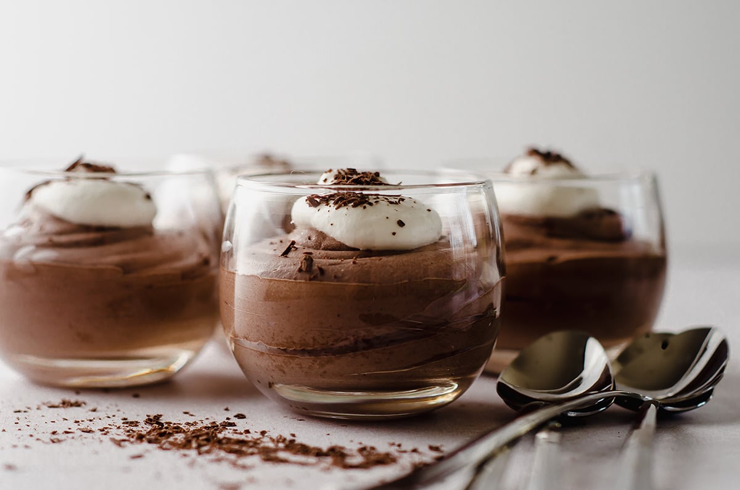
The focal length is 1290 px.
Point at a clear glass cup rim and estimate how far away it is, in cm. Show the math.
Location: (293, 187)
Edges: (236, 182), (489, 180)
Size in pixels = sqrt((489 - 236)^2 + (182 - 180)^2) = 253 px
Real size: about 7.8 cm
Distance from the camera = focal length * real size / size in pixels = 1290 * 7.8 / 253 = 39.8 cm
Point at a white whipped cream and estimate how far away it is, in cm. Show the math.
Location: (373, 223)
Edges: (291, 216), (441, 228)
Size in pixels = sqrt((441 - 291)^2 + (228 - 216)^2) = 150 px
Real size: about 4.3 cm
Distance from the camera = focal length * real size / size in pixels = 1290 * 4.3 / 150 = 37.0 cm
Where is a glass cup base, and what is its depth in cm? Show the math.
Location: (369, 400)
Edges: (265, 393), (469, 386)
Size in pixels = sqrt((469 - 265)^2 + (393 - 386)^2) = 204 px
Real size: about 6.1 cm
Distance from the camera = focal length * real size / size in pixels = 1290 * 6.1 / 204 = 38.6 cm
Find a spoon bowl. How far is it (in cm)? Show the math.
Location: (558, 374)
Edges: (497, 383), (610, 367)
Size in pixels = sqrt((610 - 497)^2 + (383 - 367)^2) = 114 px
Real size: about 3.6 cm
Distance from the camera = focal length * real size / size in pixels = 1290 * 3.6 / 114 = 40.7 cm
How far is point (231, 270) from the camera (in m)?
0.39
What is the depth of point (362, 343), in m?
0.37
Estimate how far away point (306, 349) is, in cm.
37.5
